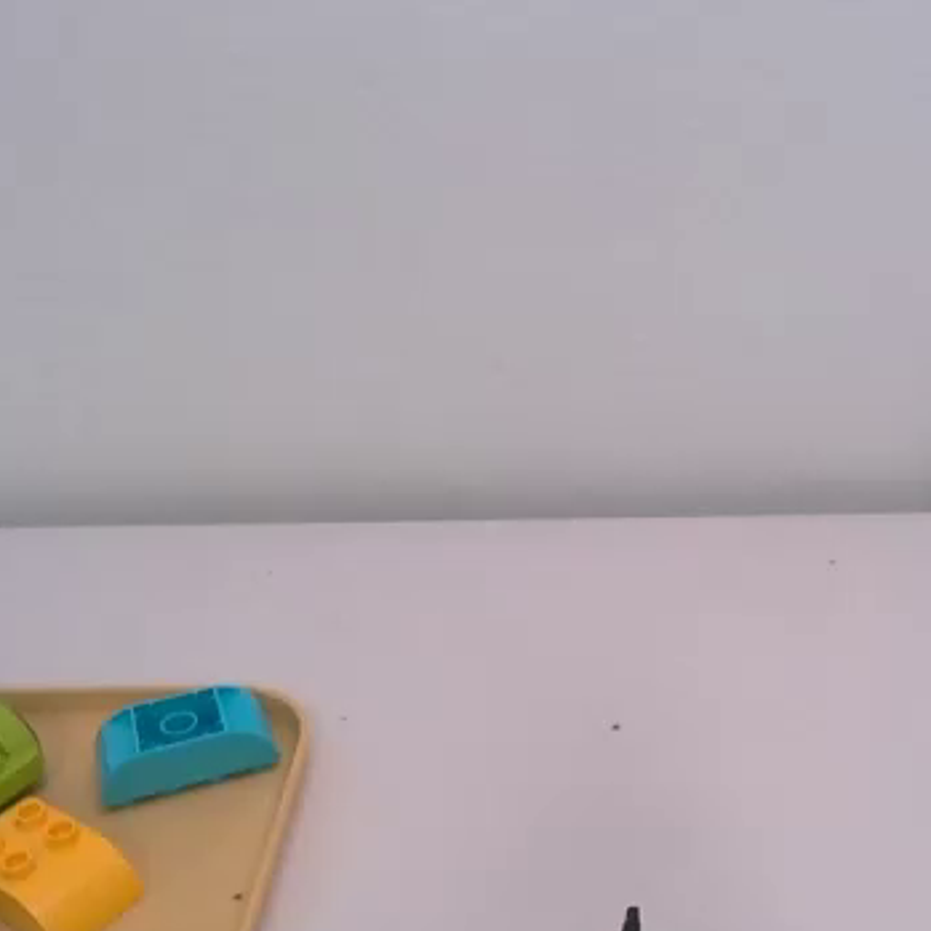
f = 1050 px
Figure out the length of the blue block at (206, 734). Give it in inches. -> about 2.3 in
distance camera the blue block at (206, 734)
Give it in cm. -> about 37.6 cm
